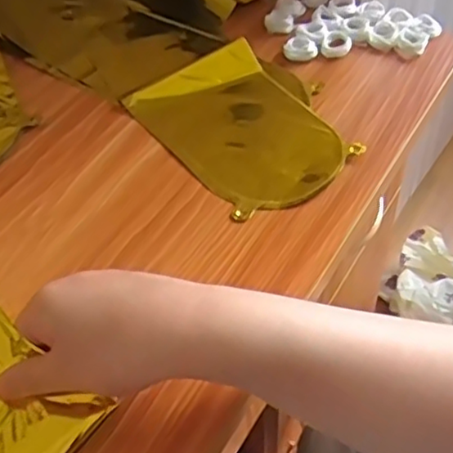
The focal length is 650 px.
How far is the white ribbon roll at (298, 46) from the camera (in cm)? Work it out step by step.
Opposite edges: (282, 49), (318, 49)
True span ≈ 3.3 cm
Span in pixels = 318 − 282 = 36 px
Depth = focal length × true span ÷ span in pixels = 650 × 3.3 ÷ 36 = 59.6 cm
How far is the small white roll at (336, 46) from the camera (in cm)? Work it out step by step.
Opposite edges: (320, 45), (352, 45)
True span ≈ 3.0 cm
Span in pixels = 352 − 320 = 32 px
Depth = focal length × true span ÷ span in pixels = 650 × 3.0 ÷ 32 = 60.9 cm
